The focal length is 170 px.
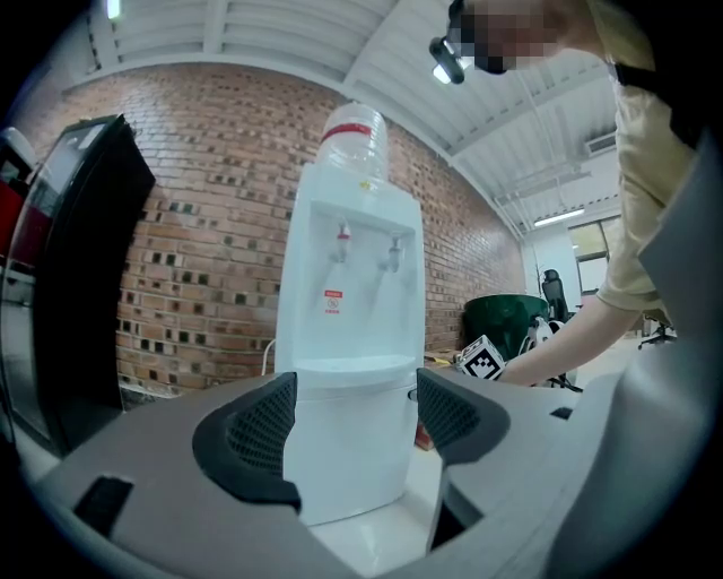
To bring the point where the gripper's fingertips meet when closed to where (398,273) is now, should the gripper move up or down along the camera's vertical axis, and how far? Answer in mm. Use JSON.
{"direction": "up", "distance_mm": 85}

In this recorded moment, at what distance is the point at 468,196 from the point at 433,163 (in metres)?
0.75

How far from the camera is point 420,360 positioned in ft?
1.11

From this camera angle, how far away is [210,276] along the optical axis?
572mm

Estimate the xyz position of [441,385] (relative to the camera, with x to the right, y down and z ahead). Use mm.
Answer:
(39, 46, 70)

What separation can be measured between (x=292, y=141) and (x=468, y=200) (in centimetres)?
214.2

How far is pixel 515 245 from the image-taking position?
317.3 centimetres

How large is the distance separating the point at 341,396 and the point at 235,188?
94.4 centimetres

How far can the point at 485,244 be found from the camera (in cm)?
194.2

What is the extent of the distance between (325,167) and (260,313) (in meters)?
0.61

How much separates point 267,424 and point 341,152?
22.79 inches

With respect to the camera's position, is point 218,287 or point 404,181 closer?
point 218,287

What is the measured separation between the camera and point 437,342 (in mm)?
1200

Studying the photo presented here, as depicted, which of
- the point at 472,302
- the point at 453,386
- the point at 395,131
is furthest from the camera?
the point at 395,131

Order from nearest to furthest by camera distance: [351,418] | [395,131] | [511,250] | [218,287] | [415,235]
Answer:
[351,418], [415,235], [218,287], [395,131], [511,250]

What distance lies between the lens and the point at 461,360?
0.29 m

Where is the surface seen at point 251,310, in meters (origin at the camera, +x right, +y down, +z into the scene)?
(-0.452, 0.096, 0.643)

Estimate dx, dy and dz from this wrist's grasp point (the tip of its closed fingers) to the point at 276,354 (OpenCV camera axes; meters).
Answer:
(-0.137, 0.051, 0.131)

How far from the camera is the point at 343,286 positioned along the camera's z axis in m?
0.33

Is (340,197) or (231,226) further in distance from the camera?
(231,226)

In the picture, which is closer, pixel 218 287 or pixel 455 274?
pixel 218 287

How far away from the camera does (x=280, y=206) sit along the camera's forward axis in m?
0.75

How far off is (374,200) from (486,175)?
134.87 inches

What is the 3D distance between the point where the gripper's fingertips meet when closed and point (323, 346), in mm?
206

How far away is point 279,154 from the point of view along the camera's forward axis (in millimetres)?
754

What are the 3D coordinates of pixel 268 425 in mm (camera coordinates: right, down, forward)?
(-42, 65, 61)

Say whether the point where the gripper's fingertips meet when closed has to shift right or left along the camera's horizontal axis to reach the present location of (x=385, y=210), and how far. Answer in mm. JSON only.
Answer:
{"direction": "right", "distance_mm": 51}
